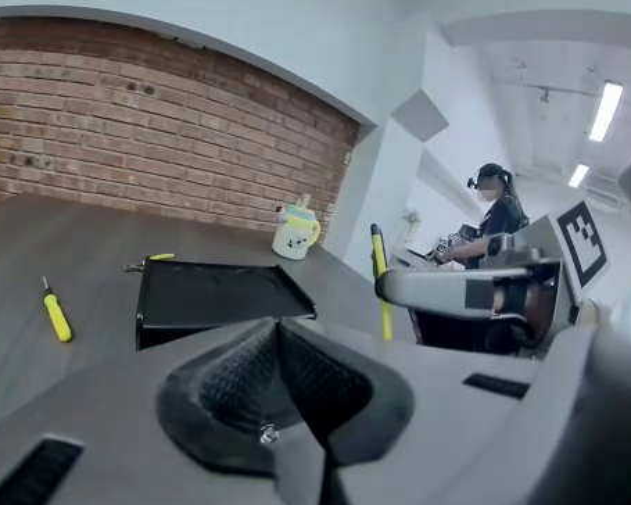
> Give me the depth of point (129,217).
approximately 478 mm
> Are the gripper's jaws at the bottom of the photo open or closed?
The gripper's jaws look closed, with their tips together.
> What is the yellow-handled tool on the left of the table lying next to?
It is lying on the table next to a black tray.
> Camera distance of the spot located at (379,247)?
approximately 164 mm
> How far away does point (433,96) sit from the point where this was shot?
approximately 843 mm
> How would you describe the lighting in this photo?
Bright indoor lighting
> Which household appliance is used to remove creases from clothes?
An iron
